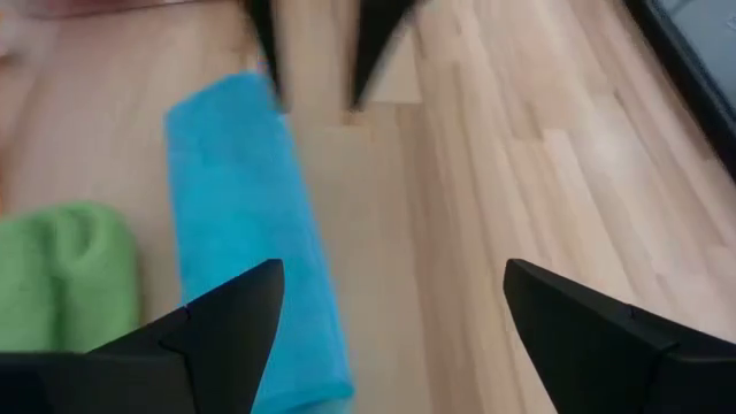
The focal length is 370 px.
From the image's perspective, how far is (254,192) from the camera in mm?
213

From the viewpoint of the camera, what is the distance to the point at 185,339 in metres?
0.06

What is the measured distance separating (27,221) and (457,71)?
299 millimetres

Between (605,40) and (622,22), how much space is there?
0.152ft

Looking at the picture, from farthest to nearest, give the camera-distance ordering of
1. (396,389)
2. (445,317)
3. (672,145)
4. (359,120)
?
(672,145) > (359,120) > (445,317) > (396,389)

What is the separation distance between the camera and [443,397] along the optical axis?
0.19m

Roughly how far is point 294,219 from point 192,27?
0.20 m

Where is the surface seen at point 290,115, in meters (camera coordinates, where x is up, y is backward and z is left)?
(0.068, -0.267, 0.054)

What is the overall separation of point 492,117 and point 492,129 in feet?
0.04

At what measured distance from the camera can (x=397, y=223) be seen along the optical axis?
0.24 metres

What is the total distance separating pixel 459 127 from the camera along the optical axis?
0.935ft

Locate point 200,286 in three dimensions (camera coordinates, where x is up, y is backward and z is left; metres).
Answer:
(-0.039, -0.187, 0.083)

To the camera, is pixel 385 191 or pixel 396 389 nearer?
pixel 396 389

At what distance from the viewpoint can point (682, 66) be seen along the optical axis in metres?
0.34

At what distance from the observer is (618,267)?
245mm

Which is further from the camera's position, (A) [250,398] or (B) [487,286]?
(B) [487,286]

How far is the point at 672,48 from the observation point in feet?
1.15
